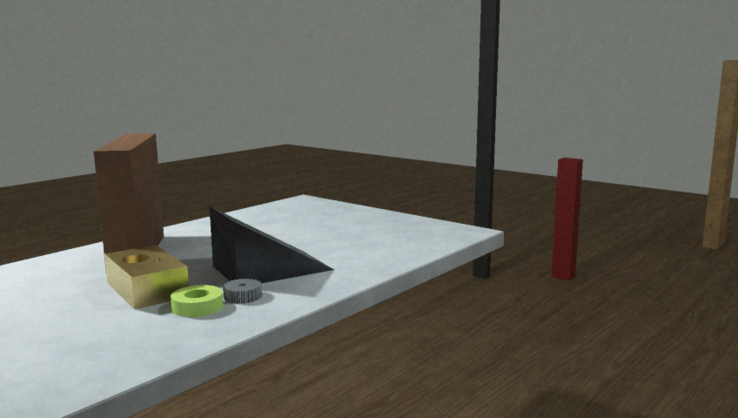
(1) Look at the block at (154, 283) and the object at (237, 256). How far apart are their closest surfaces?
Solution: 68 millimeters
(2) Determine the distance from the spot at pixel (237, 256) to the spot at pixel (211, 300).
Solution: 102 millimeters
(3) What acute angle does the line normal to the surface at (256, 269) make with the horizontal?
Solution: 0°
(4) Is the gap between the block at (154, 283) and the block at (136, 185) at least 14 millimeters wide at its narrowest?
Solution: yes
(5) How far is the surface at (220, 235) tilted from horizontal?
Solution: 90°
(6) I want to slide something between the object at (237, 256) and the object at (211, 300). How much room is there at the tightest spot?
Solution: 50 millimeters
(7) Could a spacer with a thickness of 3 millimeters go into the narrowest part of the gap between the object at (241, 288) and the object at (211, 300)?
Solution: yes
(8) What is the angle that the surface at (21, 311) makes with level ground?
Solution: 0°
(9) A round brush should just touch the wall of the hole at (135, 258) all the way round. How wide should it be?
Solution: 37 millimeters
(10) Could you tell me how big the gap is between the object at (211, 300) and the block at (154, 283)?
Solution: 10 millimeters
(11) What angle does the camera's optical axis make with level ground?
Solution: 13°
